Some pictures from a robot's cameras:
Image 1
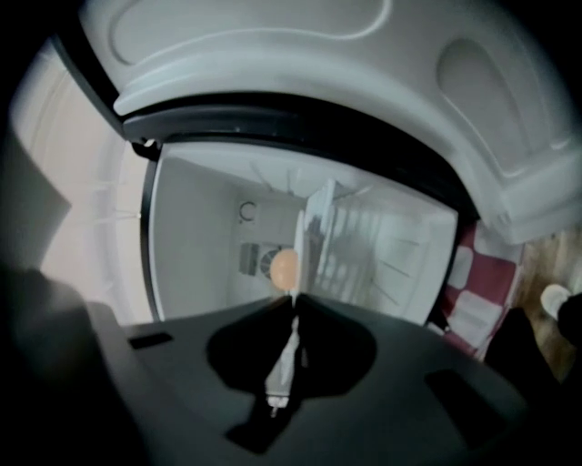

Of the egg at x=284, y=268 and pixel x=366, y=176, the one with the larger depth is the egg at x=284, y=268.
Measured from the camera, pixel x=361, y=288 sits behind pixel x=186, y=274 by 160 millimetres.
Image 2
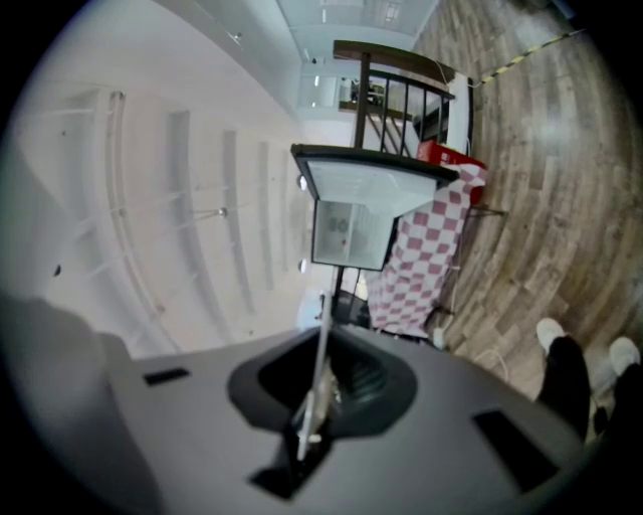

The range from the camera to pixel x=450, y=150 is 740 millimetres.
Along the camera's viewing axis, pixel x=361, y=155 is 325 millimetres out.
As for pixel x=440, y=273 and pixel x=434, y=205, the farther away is pixel x=440, y=273.
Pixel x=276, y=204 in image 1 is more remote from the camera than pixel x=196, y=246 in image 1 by 115 millimetres.
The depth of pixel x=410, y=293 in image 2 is 849 millimetres.
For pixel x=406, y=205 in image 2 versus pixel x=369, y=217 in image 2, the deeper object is pixel x=369, y=217 in image 2.
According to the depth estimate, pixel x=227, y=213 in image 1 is 296 millimetres from the camera.
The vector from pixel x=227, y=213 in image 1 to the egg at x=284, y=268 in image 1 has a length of 221 millimetres.
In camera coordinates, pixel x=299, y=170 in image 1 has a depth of 138 millimetres.
